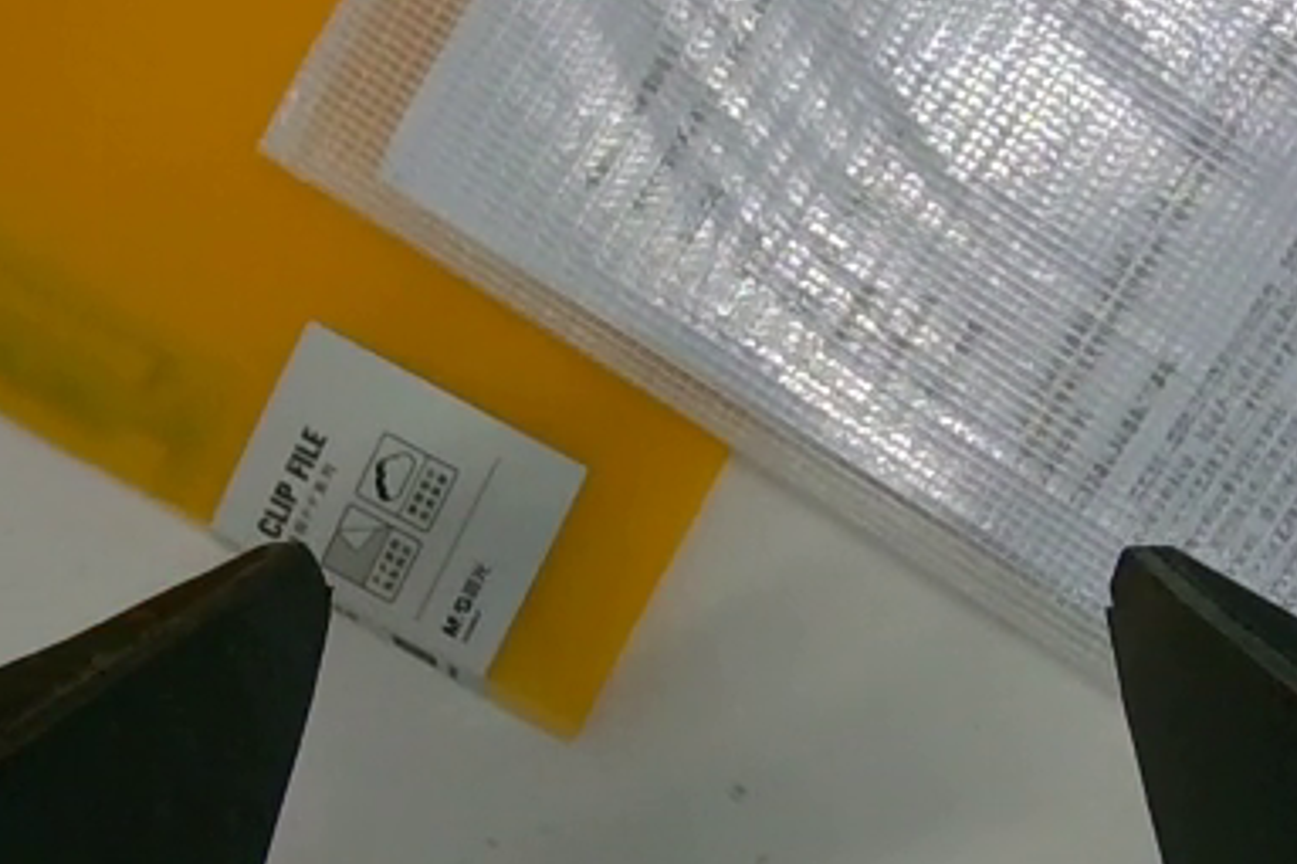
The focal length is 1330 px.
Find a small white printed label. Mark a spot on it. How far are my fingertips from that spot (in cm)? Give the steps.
Where the fingertips would meet: at (712, 574), depth ≈ 14.9 cm
Small white printed label: at (428, 509), depth ≈ 29.2 cm
Ahead = object depth − fingertip depth = 29.2 − 14.9 = 14.3 cm
Right of the fingertips ≈ -6.8 cm
Down from the fingertips ≈ 0.2 cm
Straight-line distance = √(ahead² + right² + down²) = √(14.3² + (-6.8)² + 0.2²) = 15.8 cm
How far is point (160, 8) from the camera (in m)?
0.289
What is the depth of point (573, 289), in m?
0.285
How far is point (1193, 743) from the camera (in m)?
0.122
